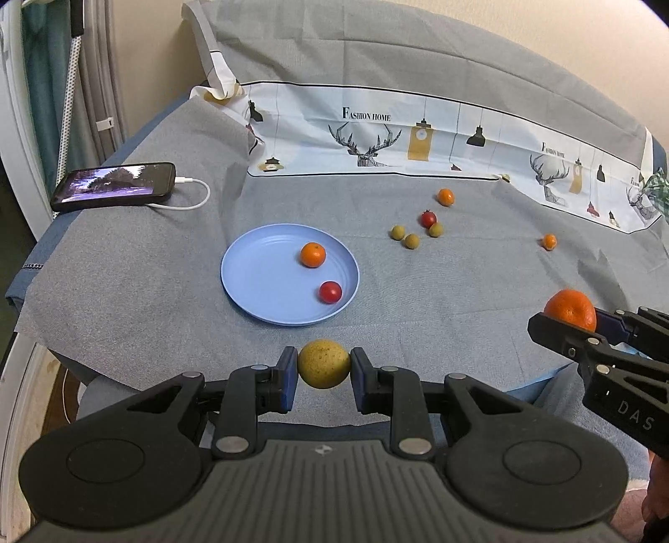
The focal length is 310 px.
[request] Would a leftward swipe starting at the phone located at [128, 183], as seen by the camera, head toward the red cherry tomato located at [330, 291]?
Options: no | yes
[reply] no
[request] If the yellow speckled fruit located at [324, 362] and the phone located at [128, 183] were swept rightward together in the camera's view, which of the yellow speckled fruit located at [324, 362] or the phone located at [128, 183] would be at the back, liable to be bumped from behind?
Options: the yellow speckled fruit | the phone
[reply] the phone
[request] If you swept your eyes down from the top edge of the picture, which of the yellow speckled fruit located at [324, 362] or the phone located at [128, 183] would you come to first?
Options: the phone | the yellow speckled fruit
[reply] the phone
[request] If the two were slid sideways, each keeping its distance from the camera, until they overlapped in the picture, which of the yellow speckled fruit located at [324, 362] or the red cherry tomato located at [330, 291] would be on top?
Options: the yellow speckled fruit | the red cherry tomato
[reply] the yellow speckled fruit
